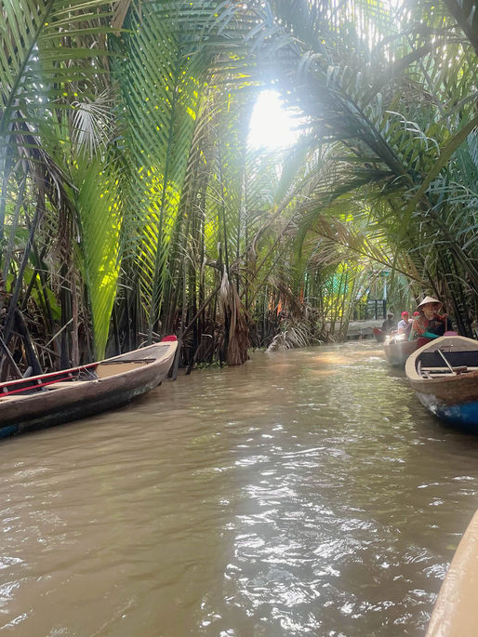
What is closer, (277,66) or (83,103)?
(277,66)

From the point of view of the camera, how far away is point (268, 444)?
3526 millimetres

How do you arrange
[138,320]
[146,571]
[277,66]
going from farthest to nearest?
[138,320], [277,66], [146,571]

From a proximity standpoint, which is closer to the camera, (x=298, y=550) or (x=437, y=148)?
(x=298, y=550)

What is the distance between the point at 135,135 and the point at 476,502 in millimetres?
5340

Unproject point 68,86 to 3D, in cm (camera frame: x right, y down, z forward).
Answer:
(-178, -240, 538)

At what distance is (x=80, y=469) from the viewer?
306cm

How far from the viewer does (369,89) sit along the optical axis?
3282 millimetres

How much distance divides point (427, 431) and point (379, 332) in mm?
9872

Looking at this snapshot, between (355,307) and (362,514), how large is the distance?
17473 millimetres

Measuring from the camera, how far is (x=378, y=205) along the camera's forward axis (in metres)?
5.11

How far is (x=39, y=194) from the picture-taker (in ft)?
15.7

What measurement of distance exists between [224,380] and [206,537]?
17.2 ft

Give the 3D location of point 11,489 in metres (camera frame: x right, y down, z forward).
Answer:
(-1.25, 0.95, 2.73)

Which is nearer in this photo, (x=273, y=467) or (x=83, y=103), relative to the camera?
(x=273, y=467)

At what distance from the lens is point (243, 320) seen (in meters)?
9.43

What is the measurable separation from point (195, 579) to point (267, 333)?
12.5m

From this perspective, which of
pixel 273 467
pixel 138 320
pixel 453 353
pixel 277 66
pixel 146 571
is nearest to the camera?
pixel 146 571

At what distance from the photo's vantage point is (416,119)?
481 centimetres

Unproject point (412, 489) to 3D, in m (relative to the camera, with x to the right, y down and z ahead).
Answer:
(0.88, 0.87, 2.48)

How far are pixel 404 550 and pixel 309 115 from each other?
3.09 m

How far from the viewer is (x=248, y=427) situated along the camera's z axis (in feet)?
13.5

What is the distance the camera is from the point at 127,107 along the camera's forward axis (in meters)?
6.07
